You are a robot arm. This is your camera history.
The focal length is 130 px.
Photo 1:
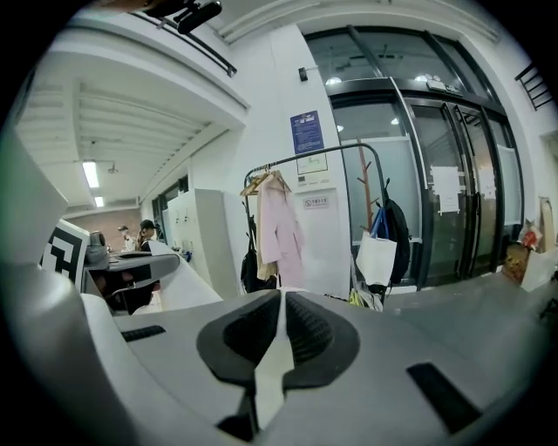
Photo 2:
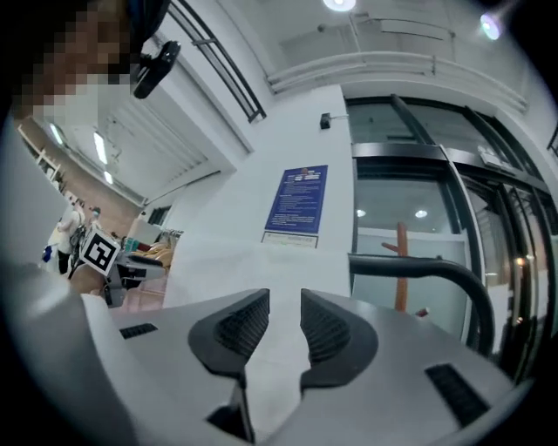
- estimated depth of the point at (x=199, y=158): 155 centimetres
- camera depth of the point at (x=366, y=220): 90 centimetres
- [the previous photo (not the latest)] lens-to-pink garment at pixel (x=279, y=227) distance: 91 centimetres
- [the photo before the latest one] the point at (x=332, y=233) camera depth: 128 centimetres
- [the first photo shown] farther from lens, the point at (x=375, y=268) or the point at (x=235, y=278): The point at (x=235, y=278)
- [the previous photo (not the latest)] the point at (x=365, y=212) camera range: 143 centimetres
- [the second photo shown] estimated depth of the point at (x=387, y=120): 141 centimetres
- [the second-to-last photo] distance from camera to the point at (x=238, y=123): 140 centimetres
